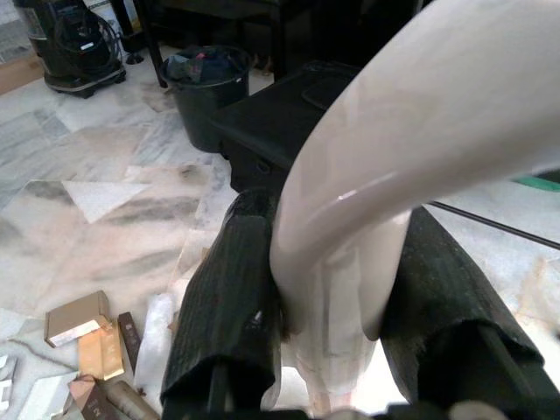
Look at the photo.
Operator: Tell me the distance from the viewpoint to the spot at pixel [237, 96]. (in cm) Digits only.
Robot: 108.0
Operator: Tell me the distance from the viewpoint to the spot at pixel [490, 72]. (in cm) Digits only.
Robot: 6.2
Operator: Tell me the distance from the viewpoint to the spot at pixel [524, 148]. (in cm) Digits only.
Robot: 6.1
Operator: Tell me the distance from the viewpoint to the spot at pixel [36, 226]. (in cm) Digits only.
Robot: 102.3
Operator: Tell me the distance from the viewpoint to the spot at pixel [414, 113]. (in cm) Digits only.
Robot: 7.0
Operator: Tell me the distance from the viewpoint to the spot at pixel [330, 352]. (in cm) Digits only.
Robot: 7.9
